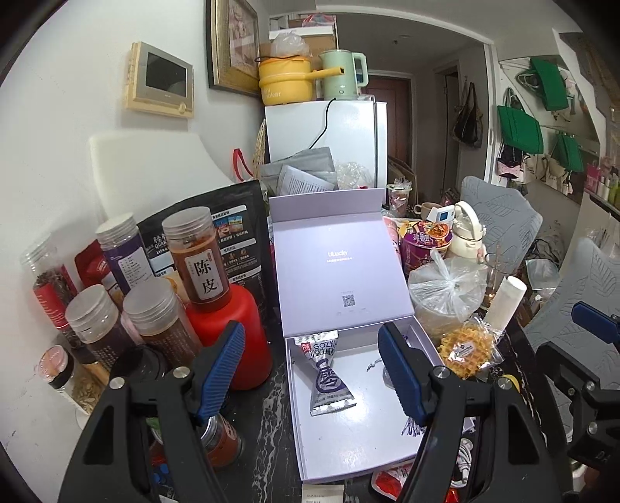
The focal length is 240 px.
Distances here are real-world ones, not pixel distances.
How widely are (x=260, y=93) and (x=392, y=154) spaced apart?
3.16 m

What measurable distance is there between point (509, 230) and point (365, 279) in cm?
55.2

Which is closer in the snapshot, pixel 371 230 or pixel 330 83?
pixel 371 230

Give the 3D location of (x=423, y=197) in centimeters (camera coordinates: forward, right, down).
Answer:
(325.2, 176.3, -99.2)

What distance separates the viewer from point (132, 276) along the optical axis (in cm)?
23.2

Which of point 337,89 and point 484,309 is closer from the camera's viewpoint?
point 484,309

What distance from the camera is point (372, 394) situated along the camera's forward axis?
0.31 meters

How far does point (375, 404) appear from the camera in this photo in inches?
11.69

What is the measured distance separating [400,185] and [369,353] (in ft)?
2.01

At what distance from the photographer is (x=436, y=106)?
91.06 inches

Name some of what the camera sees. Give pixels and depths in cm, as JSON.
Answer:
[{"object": "open lilac box", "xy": [349, 445], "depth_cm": 24.6}, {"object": "silver snack packet", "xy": [328, 381], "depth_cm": 30.1}]

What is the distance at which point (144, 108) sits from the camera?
0.961ft

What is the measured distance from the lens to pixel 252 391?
0.33 metres

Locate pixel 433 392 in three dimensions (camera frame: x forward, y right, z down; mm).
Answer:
(67, 45, 47)

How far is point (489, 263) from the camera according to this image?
440 millimetres

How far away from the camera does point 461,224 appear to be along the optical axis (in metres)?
0.46

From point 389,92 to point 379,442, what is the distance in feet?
13.28

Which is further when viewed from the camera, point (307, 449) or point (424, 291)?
point (424, 291)
